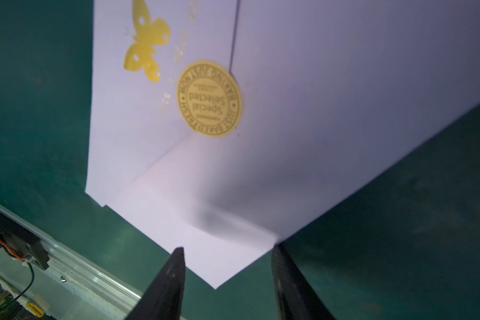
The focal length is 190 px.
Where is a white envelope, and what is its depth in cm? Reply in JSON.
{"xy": [357, 73], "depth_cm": 5.2}
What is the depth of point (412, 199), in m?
0.061
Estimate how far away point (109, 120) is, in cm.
9.5
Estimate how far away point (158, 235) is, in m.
0.129
